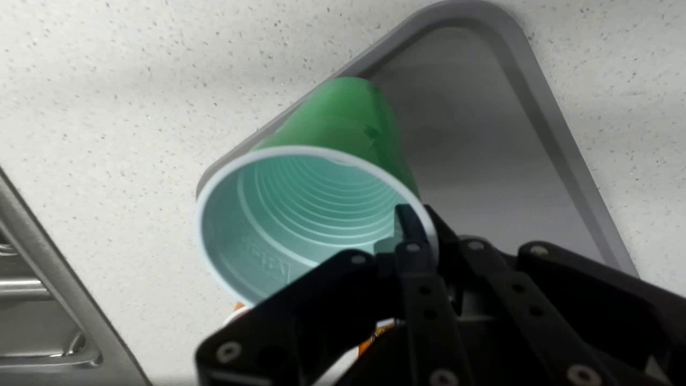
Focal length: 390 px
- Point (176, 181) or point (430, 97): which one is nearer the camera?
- point (430, 97)
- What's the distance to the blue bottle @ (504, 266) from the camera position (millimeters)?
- not in this picture
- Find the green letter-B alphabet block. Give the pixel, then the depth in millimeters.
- no green letter-B alphabet block in this image
